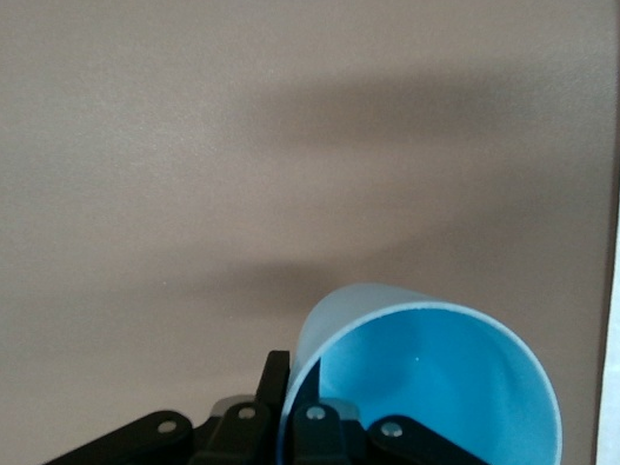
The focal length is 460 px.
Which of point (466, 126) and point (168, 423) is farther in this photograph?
point (466, 126)

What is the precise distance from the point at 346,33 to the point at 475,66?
6.5cm

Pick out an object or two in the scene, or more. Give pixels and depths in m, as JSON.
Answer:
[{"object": "blue cup", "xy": [435, 391], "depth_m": 0.187}]

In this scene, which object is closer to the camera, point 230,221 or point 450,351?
point 450,351

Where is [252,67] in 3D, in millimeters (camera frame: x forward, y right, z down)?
(218, -28, -80)

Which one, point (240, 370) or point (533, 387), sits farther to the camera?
point (240, 370)

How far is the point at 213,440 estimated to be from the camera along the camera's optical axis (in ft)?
0.341

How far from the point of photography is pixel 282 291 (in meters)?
0.245

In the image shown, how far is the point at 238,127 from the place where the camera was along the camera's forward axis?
225 mm

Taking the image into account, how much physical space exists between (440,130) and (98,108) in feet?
0.556

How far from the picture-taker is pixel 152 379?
0.849 feet

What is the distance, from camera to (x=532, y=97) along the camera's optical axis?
21.8 cm

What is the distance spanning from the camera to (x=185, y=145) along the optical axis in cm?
22.8

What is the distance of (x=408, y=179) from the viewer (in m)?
0.229

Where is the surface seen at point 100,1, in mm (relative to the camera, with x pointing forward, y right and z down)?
(213, -99, -109)

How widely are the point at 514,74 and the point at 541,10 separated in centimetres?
3.1

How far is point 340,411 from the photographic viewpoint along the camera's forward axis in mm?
133

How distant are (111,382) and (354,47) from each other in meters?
0.222
